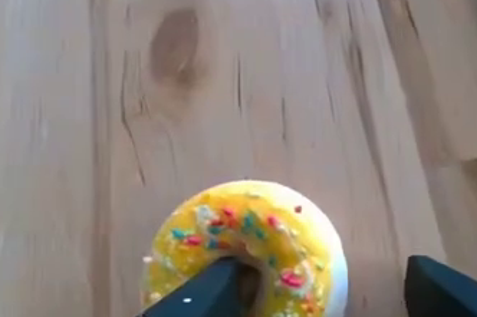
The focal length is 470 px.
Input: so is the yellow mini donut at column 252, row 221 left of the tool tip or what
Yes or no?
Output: Yes.
